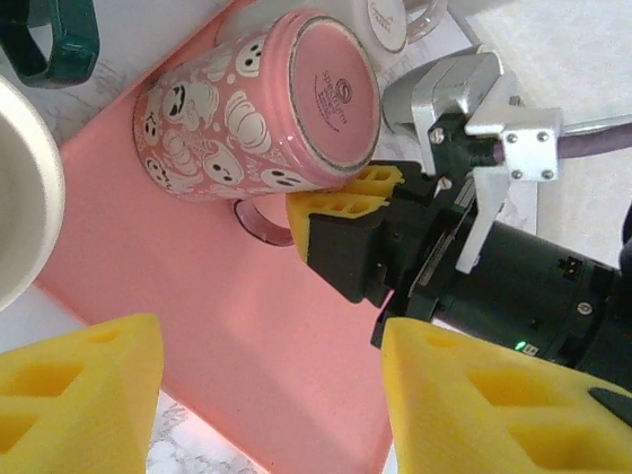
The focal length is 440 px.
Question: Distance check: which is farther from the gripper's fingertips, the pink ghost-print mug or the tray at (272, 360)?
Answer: tray

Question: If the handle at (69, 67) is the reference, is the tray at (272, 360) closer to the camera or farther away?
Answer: farther

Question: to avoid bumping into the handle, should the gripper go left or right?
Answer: right

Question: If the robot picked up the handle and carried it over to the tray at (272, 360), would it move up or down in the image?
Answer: down

